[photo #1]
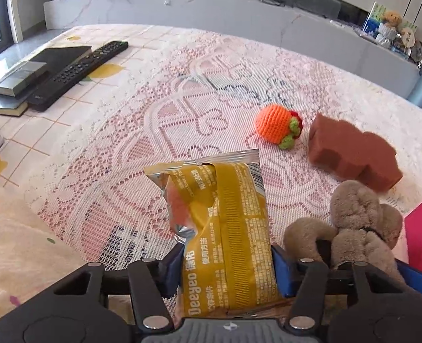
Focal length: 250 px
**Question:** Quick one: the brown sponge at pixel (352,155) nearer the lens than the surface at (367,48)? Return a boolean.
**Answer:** true

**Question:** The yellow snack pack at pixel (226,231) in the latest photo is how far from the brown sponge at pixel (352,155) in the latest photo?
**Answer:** 18 centimetres

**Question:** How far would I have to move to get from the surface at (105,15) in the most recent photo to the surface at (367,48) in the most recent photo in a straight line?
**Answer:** 190 centimetres

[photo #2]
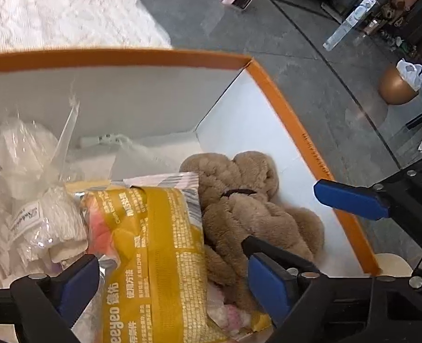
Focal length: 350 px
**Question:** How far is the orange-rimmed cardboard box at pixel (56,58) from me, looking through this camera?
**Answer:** 18 centimetres

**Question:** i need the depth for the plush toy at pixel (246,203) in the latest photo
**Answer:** 23 centimetres

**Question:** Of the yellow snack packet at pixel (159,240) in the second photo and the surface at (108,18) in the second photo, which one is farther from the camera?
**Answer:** the surface at (108,18) in the second photo

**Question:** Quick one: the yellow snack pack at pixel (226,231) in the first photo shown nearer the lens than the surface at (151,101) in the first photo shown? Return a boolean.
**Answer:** true

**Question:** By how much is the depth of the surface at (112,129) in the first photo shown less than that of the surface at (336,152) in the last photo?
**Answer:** 113 centimetres

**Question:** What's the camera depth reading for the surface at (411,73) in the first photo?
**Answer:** 119 centimetres

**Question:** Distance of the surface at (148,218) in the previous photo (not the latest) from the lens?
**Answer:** 20 centimetres

